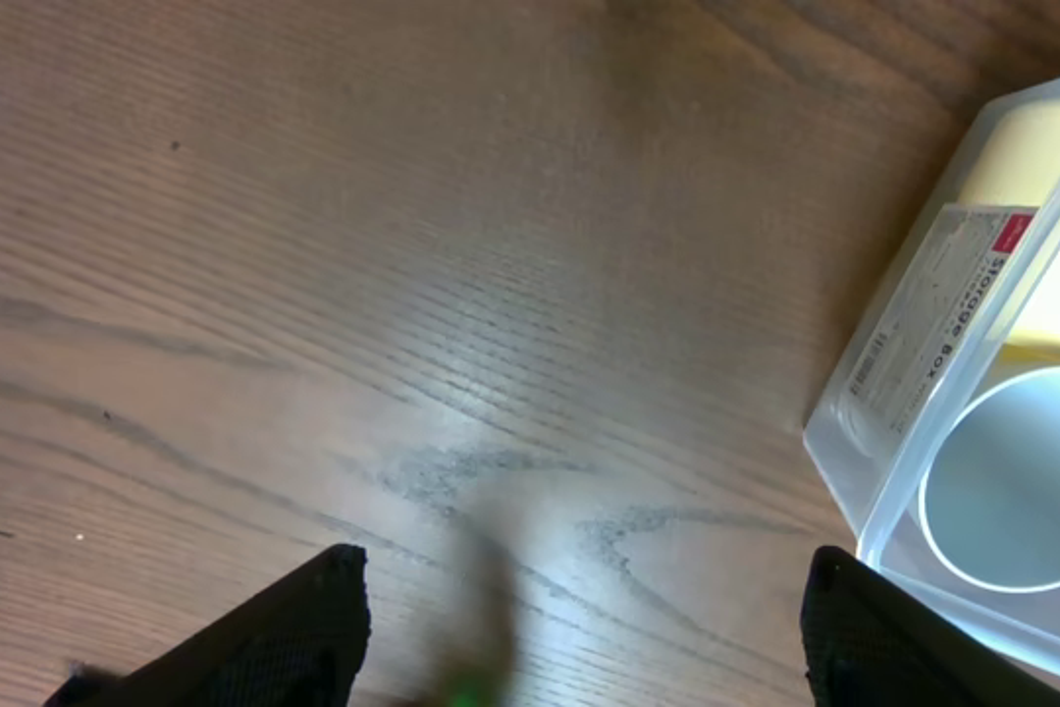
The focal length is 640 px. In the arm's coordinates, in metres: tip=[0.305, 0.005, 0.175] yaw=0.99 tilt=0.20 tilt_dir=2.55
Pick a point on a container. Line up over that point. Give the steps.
Container: at (886, 374)
Going straight down, the gripper lands at: (573, 324)
Gap right in the image ~ 0.117 m
Gap up in the image ~ -0.009 m
Image right, in the arm's axes = (cos(yaw), sin(yaw)) = (cos(0.99), sin(0.99)) = (0.549, 0.836)
Image up, in the arm's axes = (-sin(yaw), cos(yaw)) = (-0.836, 0.549)
Move = gap right * image right + gap up * image up = 0.117 * (0.549, 0.836) + (-0.009) * (-0.836, 0.549) = (0.072, 0.093) m
Goal = tip + move = (0.305, 0.005) + (0.072, 0.093) = (0.377, 0.098) m
Distance to move = sqrt(0.072**2 + 0.093**2) = 0.118 m
Lined up before moving (within 0.02 m)? 0.118 >= 0.02, so no
